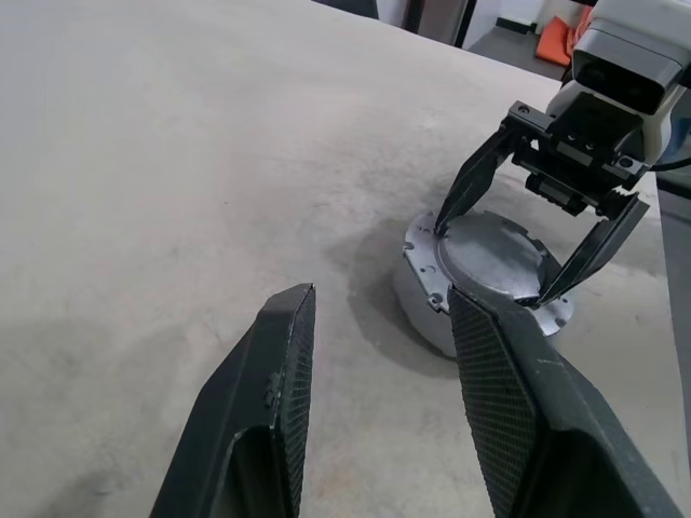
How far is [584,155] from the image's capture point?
0.222 metres

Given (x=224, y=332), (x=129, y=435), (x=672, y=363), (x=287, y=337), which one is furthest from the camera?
(x=672, y=363)

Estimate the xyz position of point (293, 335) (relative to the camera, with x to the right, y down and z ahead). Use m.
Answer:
(-0.010, 0.013, 0.077)

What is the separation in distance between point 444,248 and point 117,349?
0.166 metres

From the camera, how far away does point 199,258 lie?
0.241 metres

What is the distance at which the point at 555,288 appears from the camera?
0.679 ft

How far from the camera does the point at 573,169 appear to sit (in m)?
0.236

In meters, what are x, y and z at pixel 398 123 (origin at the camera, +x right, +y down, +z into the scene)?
(0.050, -0.136, 0.408)

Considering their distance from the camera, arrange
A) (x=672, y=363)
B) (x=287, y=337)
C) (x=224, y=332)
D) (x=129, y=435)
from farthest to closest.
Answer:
(x=672, y=363), (x=224, y=332), (x=129, y=435), (x=287, y=337)

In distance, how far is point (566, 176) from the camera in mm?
237

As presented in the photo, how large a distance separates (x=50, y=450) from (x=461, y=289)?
0.166m

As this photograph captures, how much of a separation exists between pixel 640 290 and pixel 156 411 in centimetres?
30.9

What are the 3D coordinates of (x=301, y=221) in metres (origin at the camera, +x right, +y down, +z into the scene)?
(-0.030, -0.028, 0.280)

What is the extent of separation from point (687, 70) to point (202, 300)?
0.240m

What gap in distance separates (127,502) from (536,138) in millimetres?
259

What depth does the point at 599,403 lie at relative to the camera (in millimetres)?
64

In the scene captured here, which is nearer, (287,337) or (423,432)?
(287,337)

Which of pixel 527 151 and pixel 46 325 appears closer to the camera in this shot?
pixel 46 325

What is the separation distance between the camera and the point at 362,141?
14.54 inches

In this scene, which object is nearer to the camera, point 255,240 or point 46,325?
point 46,325

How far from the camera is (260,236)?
0.263 metres

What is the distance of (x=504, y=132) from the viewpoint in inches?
9.55

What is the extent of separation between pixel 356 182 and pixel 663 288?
0.763 ft
